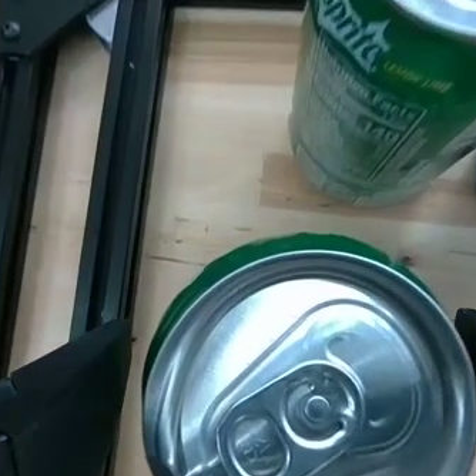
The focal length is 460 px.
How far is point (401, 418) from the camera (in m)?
0.076
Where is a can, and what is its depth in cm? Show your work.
Location: (309, 392)
Edges: (144, 374), (472, 371)
Span in pixels = sqrt((472 - 144)**2 + (374 - 371)**2) = 328 px
Actual span ~ 5.6 cm
Distance = focal length * actual span / span in pixels = 460 * 5.6 / 328 = 7.9 cm
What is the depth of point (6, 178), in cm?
19.8
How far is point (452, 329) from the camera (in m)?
0.078
